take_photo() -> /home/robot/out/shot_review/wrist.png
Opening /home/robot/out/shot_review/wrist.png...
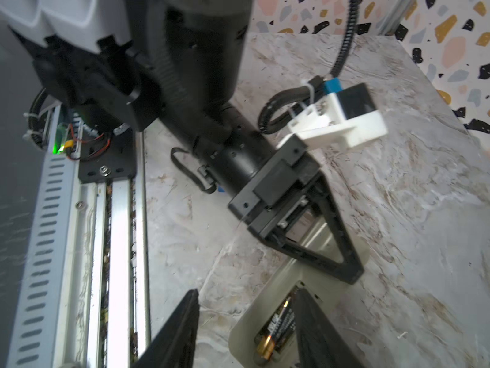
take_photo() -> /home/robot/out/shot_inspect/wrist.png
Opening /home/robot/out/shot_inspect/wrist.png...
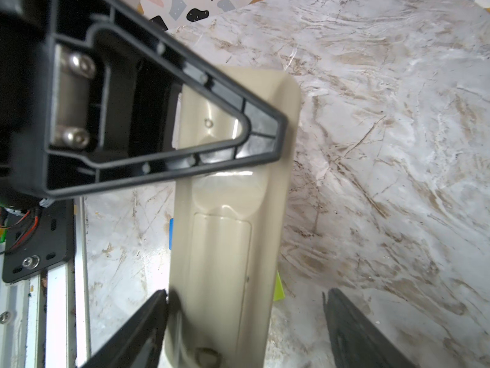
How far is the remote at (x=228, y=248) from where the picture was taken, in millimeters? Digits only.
81

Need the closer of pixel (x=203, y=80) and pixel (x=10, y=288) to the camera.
pixel (x=203, y=80)

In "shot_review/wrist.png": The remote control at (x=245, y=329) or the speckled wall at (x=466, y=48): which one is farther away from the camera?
speckled wall

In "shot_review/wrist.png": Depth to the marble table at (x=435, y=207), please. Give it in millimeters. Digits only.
371

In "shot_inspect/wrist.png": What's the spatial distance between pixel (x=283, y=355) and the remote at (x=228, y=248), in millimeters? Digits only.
170

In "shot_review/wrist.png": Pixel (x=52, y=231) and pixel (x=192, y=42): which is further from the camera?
pixel (x=52, y=231)

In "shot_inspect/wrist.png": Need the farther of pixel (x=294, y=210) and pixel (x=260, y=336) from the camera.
pixel (x=294, y=210)

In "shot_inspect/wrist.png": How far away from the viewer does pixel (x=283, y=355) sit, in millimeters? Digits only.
191

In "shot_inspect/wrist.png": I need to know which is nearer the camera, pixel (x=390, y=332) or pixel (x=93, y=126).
pixel (x=93, y=126)

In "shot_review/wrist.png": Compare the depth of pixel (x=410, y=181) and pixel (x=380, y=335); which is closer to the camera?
pixel (x=380, y=335)

